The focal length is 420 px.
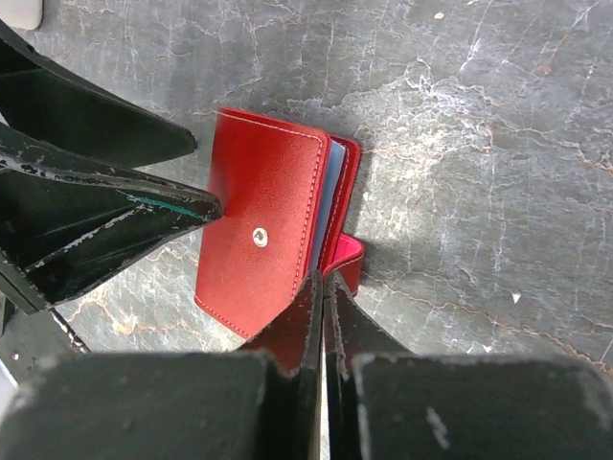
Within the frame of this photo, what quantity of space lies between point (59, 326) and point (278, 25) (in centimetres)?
32.1

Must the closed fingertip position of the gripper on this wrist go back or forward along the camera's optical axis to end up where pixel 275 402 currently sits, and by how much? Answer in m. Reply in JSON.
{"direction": "back", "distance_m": 0.108}

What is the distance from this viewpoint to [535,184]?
0.14 meters

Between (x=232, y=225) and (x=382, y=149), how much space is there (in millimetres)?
79

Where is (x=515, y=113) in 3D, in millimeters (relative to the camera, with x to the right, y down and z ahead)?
(74, -41, 142)

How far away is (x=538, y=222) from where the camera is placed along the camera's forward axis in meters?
0.14

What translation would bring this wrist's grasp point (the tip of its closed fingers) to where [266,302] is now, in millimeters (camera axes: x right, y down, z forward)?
(-24, 16, 41)

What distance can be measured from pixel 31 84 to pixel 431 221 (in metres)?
0.18

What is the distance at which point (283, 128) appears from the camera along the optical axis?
0.574ft

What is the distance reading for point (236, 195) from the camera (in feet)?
0.65

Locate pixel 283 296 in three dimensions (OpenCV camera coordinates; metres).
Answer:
(-0.010, 0.029, 0.184)

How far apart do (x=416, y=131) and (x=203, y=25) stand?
137 millimetres

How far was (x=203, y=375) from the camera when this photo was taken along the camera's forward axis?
0.111 feet

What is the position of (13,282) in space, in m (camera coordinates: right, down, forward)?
(-0.108, 0.019, 0.158)

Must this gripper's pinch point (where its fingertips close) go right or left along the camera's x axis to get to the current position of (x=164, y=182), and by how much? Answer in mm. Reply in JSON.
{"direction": "left", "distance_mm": 68}

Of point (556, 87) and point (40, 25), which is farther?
point (40, 25)

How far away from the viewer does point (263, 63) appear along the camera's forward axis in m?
0.20

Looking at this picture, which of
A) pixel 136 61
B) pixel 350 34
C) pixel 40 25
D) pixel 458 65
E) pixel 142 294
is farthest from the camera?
pixel 40 25

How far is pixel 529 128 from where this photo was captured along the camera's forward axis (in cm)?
14.0

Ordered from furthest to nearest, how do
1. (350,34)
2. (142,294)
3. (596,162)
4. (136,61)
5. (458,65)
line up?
(142,294) > (136,61) > (350,34) > (458,65) > (596,162)

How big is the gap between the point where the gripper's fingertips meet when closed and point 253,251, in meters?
0.05

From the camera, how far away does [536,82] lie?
0.449ft

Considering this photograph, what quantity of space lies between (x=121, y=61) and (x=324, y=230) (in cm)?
19.3

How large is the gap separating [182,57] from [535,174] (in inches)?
7.73

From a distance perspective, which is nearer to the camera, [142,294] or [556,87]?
[556,87]

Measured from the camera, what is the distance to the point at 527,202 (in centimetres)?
14.3

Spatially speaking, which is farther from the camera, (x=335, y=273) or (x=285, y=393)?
(x=335, y=273)
